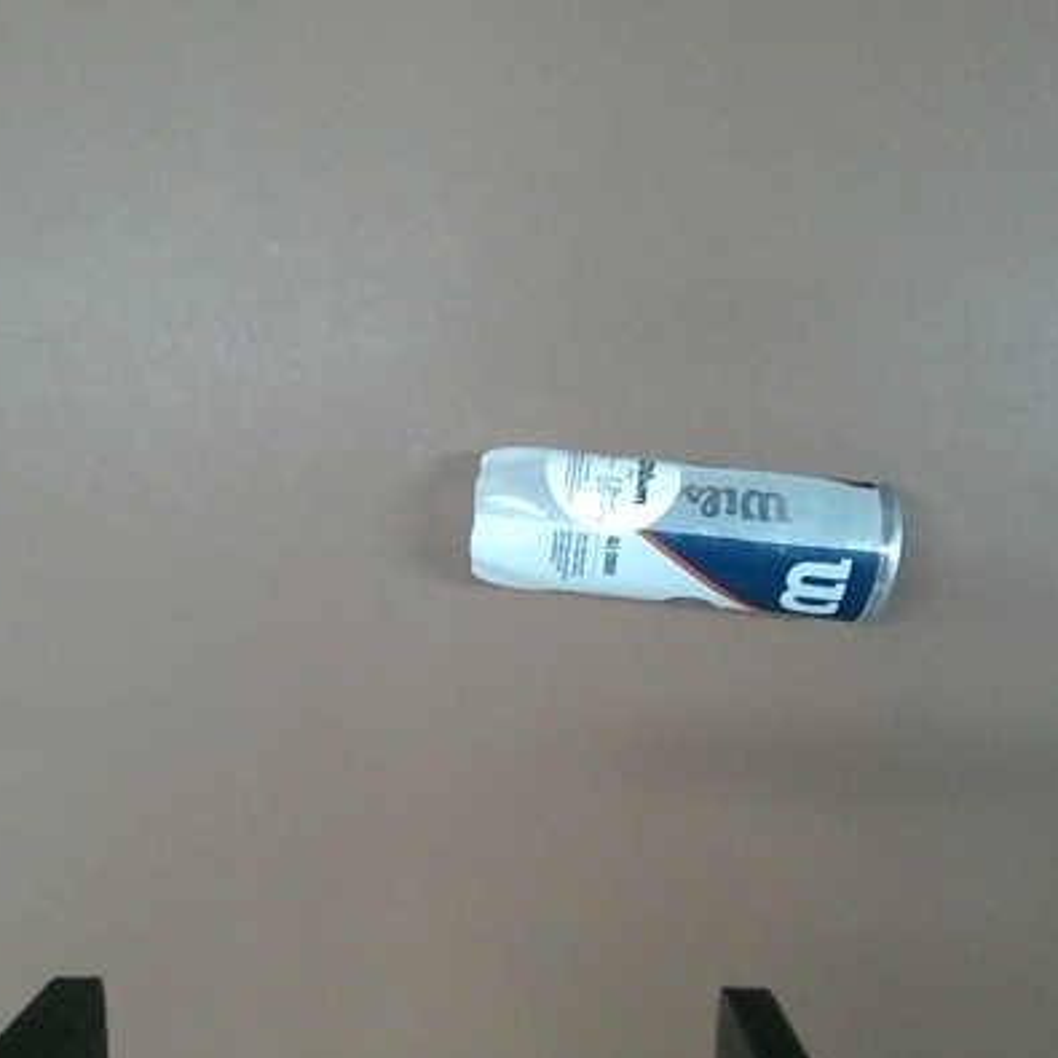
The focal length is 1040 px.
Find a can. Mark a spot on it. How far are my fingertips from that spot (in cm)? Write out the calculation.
Where the fingertips would meet: pixel (414, 1046), depth: about 16.4 cm
Can: pixel (563, 520), depth: about 52.6 cm
Forward = object depth - fingertip depth = 52.6 - 16.4 = 36.2 cm
Right of the fingertips: about 5.3 cm
Down from the fingertips: about -13.0 cm
Total distance = sqrt(forward^2 + right^2 + down^2) = sqrt(36.2^2 + 5.3^2 + (-13.0)^2) = 38.8 cm
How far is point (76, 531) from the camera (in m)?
0.617
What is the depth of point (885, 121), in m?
0.544
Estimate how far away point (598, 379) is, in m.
0.581
